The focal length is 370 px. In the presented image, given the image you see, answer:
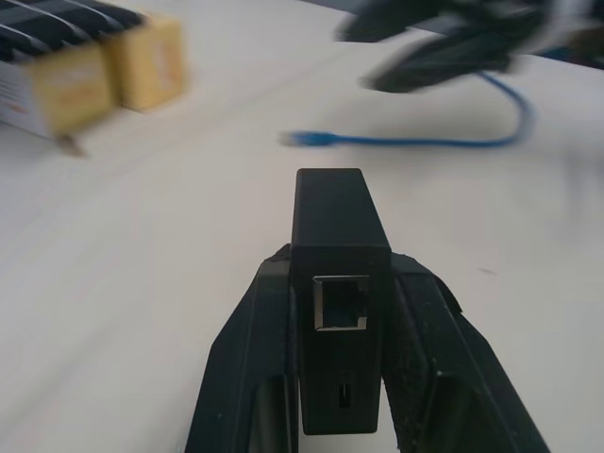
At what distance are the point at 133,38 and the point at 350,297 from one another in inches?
10.84

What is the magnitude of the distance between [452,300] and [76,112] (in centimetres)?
28.4

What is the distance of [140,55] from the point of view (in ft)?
0.901

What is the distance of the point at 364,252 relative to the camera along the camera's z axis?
72 millimetres

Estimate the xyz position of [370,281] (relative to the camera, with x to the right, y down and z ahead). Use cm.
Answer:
(1.3, 1.1, 7.3)

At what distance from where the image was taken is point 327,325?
7.6 cm

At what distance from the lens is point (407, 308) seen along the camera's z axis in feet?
0.223

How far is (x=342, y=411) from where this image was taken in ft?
0.267

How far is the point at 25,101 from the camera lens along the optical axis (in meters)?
0.235

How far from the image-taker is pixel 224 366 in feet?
0.200

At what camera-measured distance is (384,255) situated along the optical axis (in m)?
0.072

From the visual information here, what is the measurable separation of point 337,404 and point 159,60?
29.6cm

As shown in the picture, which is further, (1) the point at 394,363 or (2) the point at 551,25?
(2) the point at 551,25

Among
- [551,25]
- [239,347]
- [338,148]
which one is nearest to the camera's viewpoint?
[239,347]

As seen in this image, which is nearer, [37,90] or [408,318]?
[408,318]

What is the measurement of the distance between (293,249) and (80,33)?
0.263m

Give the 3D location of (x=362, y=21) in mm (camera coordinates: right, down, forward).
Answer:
(37, -127, 226)

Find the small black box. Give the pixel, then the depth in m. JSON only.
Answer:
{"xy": [340, 312], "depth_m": 0.075}
